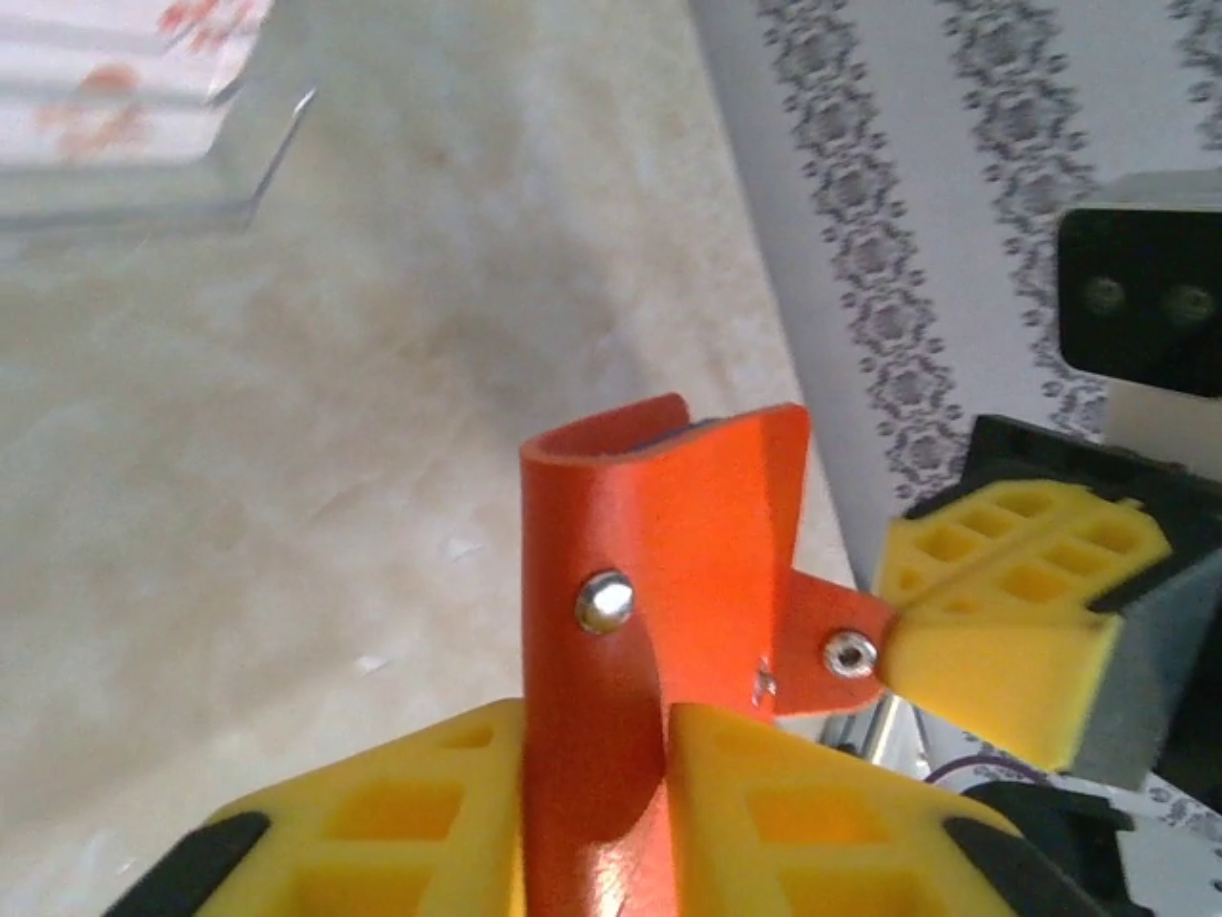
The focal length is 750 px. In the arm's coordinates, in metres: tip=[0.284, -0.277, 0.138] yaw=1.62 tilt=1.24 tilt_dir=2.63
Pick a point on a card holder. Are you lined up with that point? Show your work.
Card holder: pixel (659, 556)
Going straight down, the gripper lands at: (109, 775)
Gap right in the picture ≈ -0.010 m (measured parallel to the ground, though from here the point appears right of the landing spot)
Gap up in the picture ≈ 0.019 m
Picture right, in the arm's axes = (cos(yaw), sin(yaw)) = (cos(1.62), sin(1.62)) = (-0.049, 0.999)
Picture up, in the arm's axes = (-sin(yaw), cos(yaw)) = (-0.999, -0.049)
Move = gap right · picture right + gap up · picture up = -0.010 · (-0.049, 0.999) + 0.019 · (-0.999, -0.049) = (-0.018, -0.011) m
Goal = tip + move = (0.284, -0.277) + (-0.018, -0.011) = (0.266, -0.288) m
Length of the move = √((-0.018)² + (-0.011)²) = 0.021 m
Lined up (within 0.02 m)? 0.021 ≥ 0.02, so no
